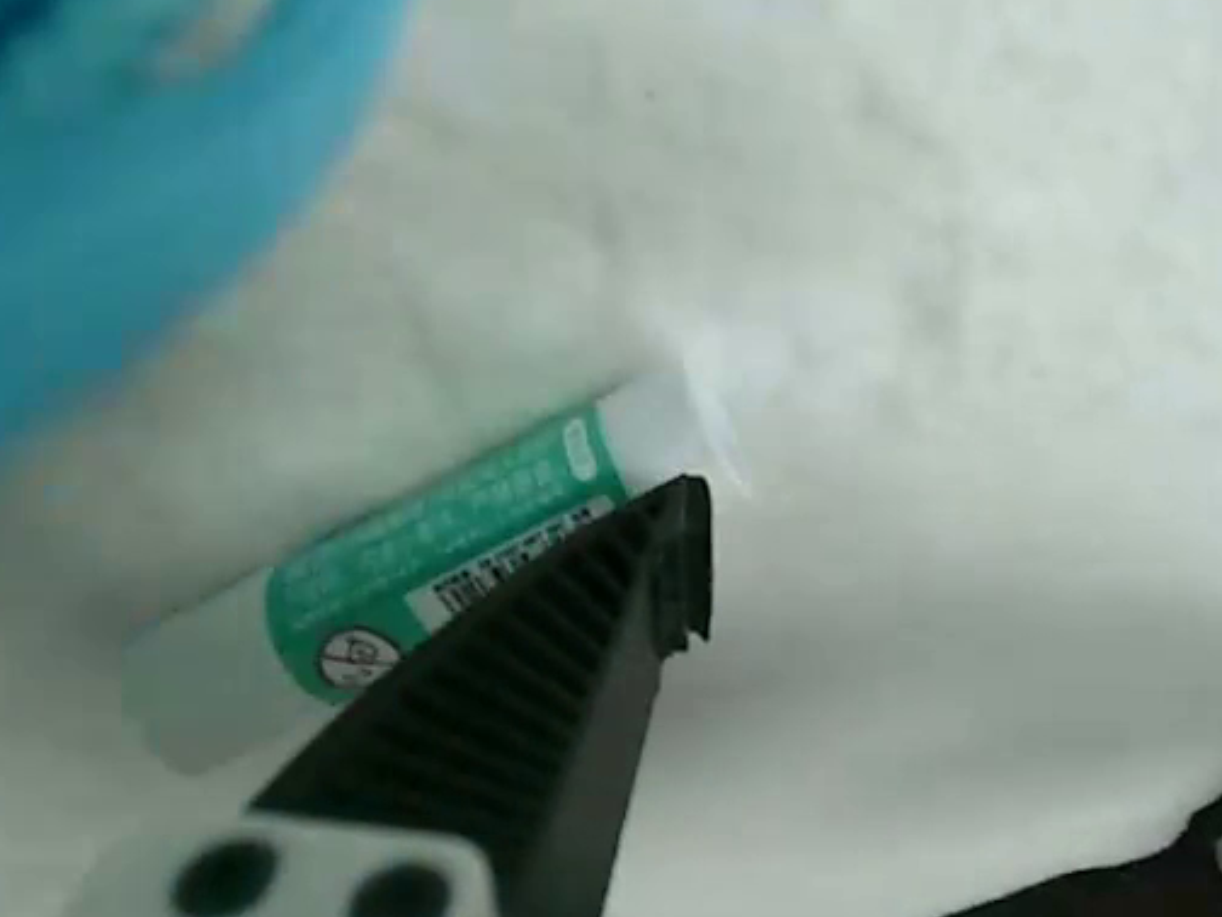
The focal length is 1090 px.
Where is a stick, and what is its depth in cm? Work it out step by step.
Position in the image: (427, 539)
Edges: (143, 721), (693, 430)
Apparent size = sqrt((693 - 143)^2 + (721 - 430)^2) = 622 px
True size: about 8.3 cm
Distance = focal length * true size / apparent size = 1090 * 8.3 / 622 = 14.5 cm
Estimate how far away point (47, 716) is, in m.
0.16
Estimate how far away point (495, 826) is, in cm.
8.4
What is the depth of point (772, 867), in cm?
22.1
